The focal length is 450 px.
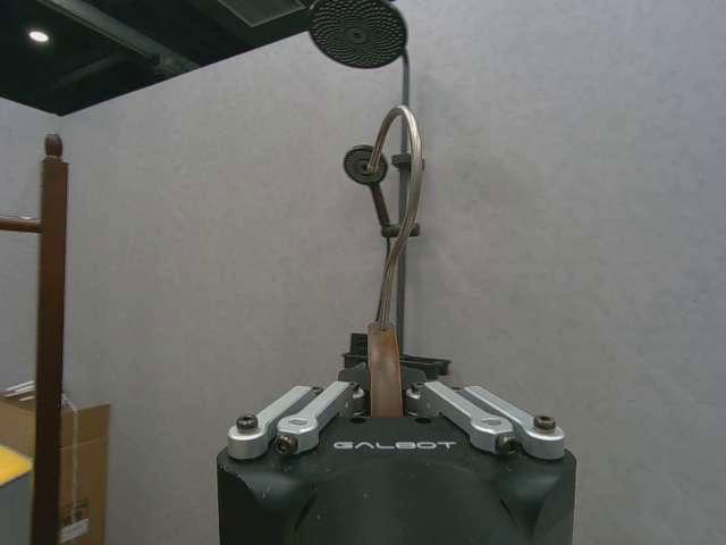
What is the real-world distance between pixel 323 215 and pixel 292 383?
574mm

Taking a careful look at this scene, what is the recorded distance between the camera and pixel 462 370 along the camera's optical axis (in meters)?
1.200

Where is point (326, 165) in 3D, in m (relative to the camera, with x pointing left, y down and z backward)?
(0.107, -0.361, -1.461)

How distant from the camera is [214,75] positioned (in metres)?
1.752

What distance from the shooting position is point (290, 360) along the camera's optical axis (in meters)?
1.500

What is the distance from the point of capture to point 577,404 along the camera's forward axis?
3.455 ft

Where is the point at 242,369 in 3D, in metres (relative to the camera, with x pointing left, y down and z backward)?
(0.425, 0.346, -1.614)

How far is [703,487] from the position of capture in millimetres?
926

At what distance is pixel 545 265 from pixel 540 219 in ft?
0.380

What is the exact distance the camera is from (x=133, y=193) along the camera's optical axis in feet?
6.599

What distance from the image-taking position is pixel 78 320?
219.8cm

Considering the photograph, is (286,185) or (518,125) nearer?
(518,125)

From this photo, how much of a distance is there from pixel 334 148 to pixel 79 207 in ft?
5.133

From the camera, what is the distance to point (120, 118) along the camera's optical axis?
2091mm

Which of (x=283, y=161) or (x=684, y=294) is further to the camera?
(x=283, y=161)

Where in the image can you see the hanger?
(385, 369)

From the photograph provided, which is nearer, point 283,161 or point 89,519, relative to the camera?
point 283,161

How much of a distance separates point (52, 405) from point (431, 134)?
1097mm
